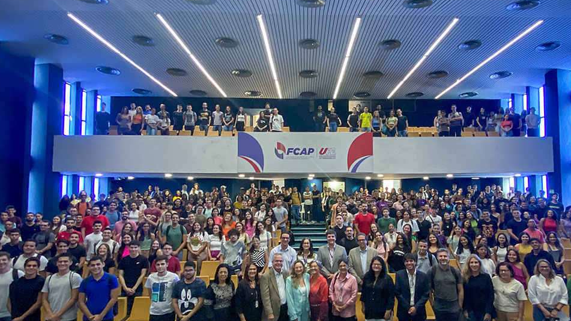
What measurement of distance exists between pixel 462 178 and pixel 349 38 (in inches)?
340

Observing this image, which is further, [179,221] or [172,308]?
[179,221]

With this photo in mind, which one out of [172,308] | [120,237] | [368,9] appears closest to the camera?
[172,308]

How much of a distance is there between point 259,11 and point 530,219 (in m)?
7.01

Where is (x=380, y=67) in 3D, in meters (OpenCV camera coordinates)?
(3.02, -2.94, 13.12)

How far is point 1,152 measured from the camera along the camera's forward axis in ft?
36.2

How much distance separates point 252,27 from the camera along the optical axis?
1038 cm

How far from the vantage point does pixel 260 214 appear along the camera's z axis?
30.1ft

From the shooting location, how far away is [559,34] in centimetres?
1001

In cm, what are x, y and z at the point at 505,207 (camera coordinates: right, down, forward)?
(516, 109, 933)

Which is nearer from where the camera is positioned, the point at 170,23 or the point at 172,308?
the point at 172,308

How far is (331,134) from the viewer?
487 inches

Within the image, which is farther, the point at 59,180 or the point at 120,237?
the point at 59,180

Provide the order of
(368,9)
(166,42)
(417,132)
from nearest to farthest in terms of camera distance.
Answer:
1. (368,9)
2. (166,42)
3. (417,132)

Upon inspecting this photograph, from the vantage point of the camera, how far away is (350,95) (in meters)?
16.7

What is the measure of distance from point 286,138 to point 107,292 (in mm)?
8244

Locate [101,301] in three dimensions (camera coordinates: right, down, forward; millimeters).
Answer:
(-2011, 1558, 4685)

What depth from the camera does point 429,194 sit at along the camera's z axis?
1247cm

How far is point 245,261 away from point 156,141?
7.55m

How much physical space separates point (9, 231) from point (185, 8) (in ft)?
18.3

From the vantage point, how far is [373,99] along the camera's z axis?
17221mm

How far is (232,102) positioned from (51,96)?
684 centimetres

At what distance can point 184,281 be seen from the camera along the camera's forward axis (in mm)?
4762
